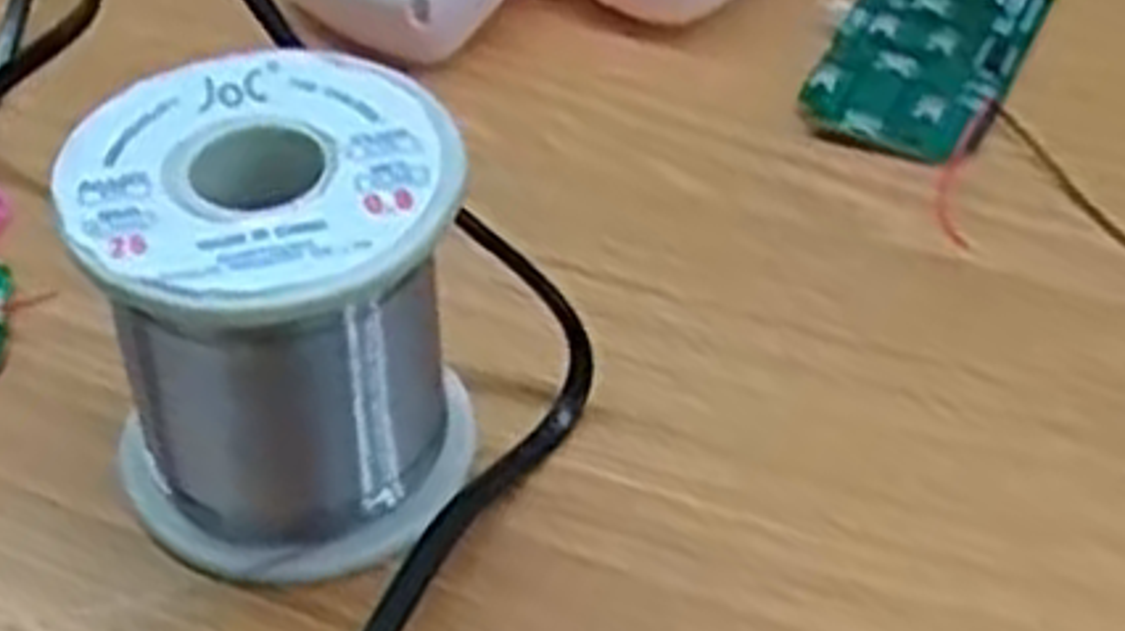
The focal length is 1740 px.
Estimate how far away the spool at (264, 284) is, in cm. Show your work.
Opposite edges: (261, 50), (261, 585)
Actual size ≈ 8.9 cm
Apparent size = 585 - 50 = 535 px
Depth = focal length × actual size / apparent size = 1740 × 8.9 / 535 = 28.9 cm
